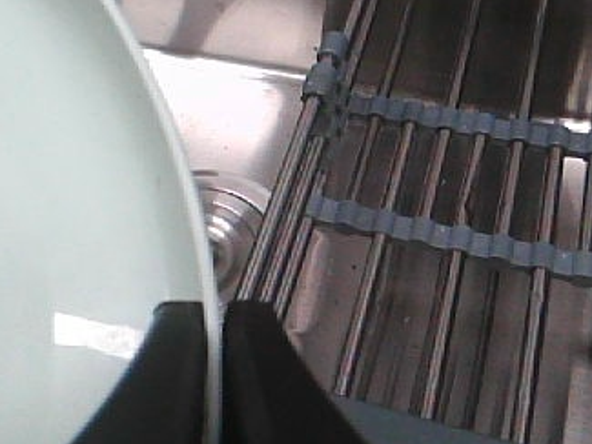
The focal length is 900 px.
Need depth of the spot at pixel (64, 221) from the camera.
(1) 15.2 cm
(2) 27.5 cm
(1) 15.2 cm
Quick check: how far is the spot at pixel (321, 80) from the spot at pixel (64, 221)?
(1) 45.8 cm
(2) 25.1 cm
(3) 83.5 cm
(2) 25.1 cm
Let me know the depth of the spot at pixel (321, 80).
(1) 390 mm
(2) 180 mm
(1) 390 mm
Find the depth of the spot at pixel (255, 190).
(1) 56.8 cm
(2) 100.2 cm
(1) 56.8 cm
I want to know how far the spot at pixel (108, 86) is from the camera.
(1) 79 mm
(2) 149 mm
(2) 149 mm
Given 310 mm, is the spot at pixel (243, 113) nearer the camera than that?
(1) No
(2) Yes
(1) No
